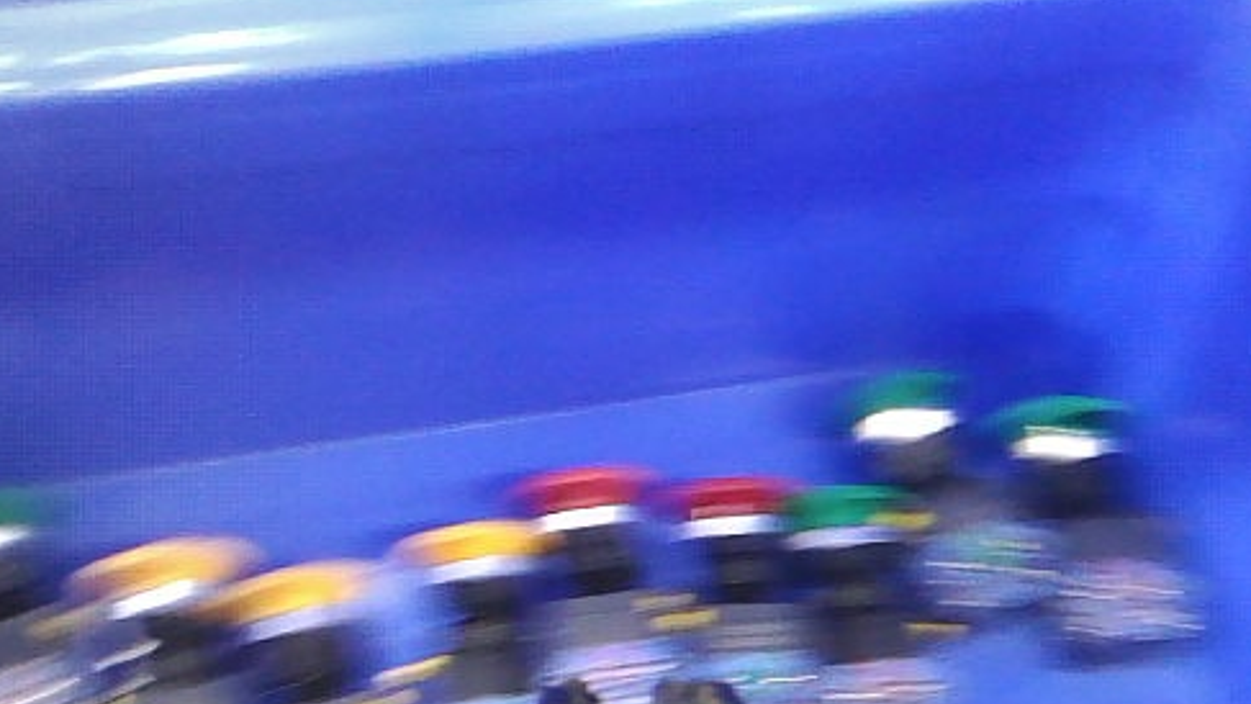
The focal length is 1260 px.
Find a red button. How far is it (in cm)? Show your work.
Location: (728, 494)
Edge pixels: (676, 501), (794, 492)
Size in the image = √((794 − 676)² + (501 − 492)²) = 118 px
Physical size ≈ 3.5 cm
Depth = focal length × physical size ÷ size in the image = 1260 × 3.5 ÷ 118 = 37.4 cm
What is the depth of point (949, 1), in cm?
28.7
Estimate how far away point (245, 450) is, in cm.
39.0
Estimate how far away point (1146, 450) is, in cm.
38.8
